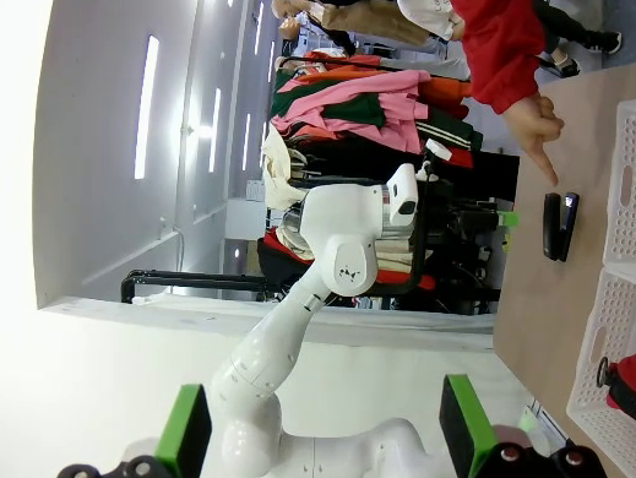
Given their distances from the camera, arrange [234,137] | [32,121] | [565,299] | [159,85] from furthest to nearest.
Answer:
[234,137] → [159,85] → [32,121] → [565,299]

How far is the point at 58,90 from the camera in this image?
5.393ft

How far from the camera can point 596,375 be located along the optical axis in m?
0.505

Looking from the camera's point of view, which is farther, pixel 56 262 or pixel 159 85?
pixel 159 85

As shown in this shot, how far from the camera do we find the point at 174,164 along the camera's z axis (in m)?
3.358

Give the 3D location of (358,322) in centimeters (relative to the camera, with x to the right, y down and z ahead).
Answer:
(19.6, 40.5, 211.3)

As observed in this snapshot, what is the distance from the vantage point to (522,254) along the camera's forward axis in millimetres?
853

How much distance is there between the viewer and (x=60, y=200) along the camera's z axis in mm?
1809

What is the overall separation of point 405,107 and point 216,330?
114.9 centimetres

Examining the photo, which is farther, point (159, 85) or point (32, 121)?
point (159, 85)

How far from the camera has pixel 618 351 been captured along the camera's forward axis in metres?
0.498

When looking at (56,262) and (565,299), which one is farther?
(56,262)

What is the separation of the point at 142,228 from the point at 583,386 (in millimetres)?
2849

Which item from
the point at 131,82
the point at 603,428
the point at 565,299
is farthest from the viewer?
the point at 131,82

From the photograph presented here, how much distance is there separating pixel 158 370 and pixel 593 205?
1539 millimetres

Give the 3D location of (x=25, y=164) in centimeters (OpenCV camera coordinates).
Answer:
(-116.0, -30.8, 147.9)

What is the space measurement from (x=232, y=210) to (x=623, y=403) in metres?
4.842

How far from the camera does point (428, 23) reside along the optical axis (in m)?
1.963

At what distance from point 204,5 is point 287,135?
95.07 inches

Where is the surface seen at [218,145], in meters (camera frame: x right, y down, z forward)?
(-1.022, -0.974, 4.446)

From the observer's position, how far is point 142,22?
7.768 feet

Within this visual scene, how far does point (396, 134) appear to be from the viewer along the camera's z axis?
1.743 metres

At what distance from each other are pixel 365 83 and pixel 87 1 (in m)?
1.380
